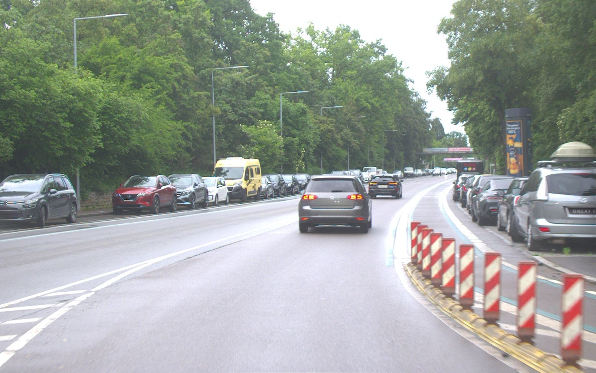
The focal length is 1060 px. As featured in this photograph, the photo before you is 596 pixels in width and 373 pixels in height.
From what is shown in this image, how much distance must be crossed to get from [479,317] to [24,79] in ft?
98.3

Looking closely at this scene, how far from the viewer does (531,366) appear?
8156 mm

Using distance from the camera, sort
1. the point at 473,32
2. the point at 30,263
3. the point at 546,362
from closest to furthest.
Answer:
the point at 546,362 → the point at 30,263 → the point at 473,32

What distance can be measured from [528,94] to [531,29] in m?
4.13

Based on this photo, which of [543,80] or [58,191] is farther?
[543,80]

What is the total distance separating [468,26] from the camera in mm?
63988

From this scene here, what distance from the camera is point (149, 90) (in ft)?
168

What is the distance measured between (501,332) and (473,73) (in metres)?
54.9

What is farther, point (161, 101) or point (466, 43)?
point (466, 43)

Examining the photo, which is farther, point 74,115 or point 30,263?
point 74,115

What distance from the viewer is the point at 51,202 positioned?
3253 cm

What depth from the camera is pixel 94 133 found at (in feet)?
134

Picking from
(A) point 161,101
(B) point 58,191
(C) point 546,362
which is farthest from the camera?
(A) point 161,101

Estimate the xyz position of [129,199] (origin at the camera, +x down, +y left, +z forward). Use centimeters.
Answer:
(68, 683, 4374)

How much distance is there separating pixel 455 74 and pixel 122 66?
831 inches

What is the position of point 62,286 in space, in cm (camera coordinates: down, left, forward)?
(136, 308, 1405)

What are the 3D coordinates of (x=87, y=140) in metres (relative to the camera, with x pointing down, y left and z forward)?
(-1.58, 7.88, 40.13)

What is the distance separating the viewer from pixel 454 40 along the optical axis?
66.9 metres

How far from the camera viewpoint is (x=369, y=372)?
7.95 metres

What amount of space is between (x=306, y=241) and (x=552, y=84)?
57342 mm

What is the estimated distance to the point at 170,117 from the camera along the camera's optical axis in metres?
52.2

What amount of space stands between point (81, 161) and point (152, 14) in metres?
26.2

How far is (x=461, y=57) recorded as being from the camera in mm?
66343
